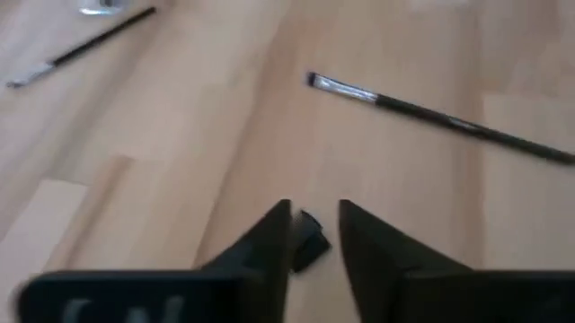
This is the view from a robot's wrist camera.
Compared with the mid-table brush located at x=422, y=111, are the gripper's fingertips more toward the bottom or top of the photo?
The gripper's fingertips are nearer the bottom of the photo than the mid-table brush located at x=422, y=111.
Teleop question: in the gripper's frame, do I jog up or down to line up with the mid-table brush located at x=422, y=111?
Go up.
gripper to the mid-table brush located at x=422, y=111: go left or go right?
Right!
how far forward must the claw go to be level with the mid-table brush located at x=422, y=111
Still 8.3 cm.
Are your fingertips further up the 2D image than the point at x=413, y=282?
Yes.
